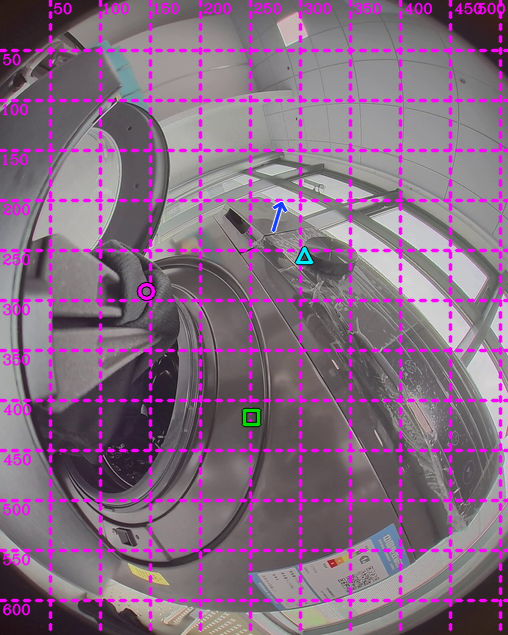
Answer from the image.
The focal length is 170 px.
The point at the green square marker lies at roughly one hundred twenty-five millimetres from the camera.
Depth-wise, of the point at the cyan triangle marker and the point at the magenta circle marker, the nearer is the point at the magenta circle marker.
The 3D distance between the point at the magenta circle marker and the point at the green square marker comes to one hundred seventeen millimetres.
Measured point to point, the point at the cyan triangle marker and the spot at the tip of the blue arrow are two thousand one hundred eighty-three millimetres apart.
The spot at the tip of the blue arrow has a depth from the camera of one thousand eight hundred seventy-six millimetres.
